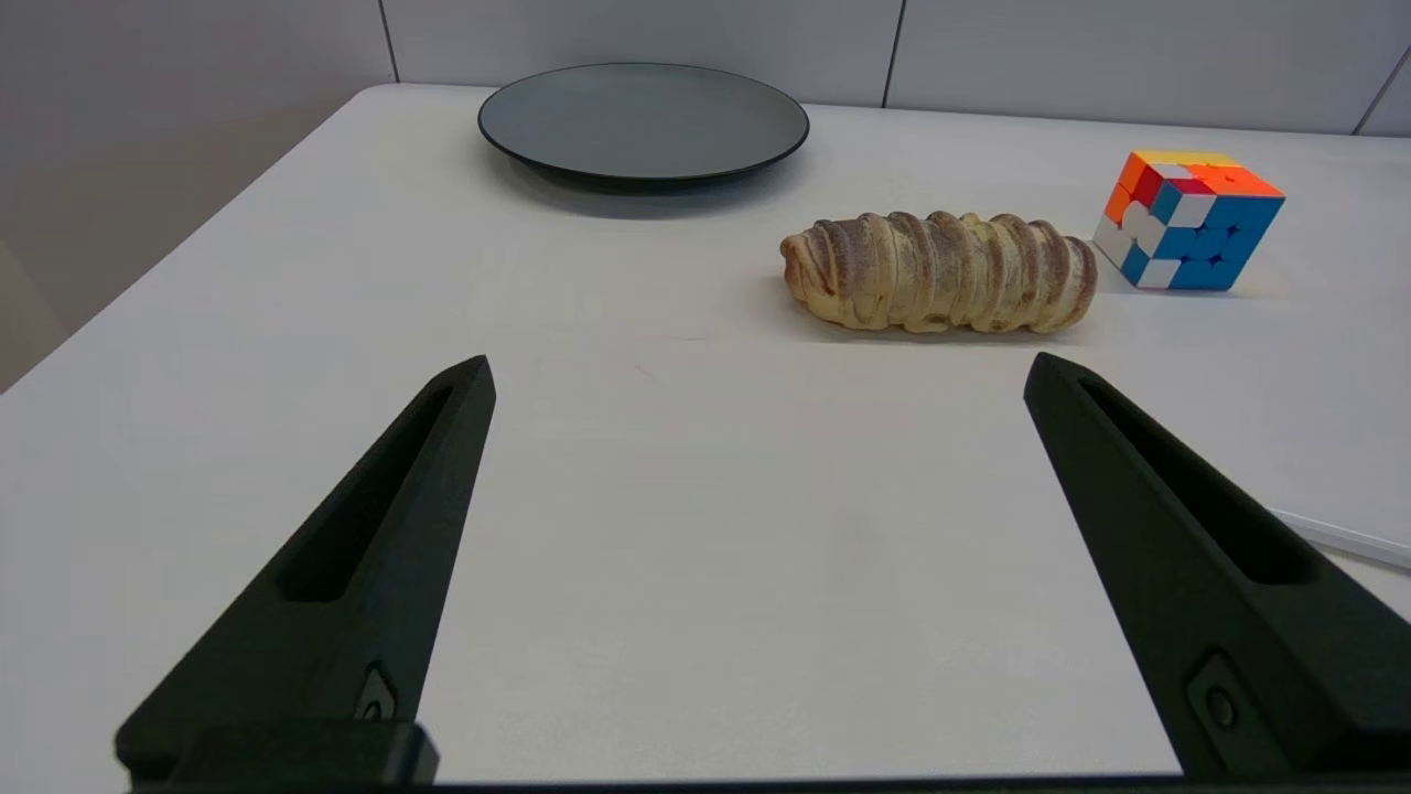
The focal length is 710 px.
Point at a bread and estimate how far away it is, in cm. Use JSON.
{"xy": [939, 270], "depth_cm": 32.3}
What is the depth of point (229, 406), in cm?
28.4
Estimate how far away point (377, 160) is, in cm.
46.9
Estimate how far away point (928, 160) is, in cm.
51.7
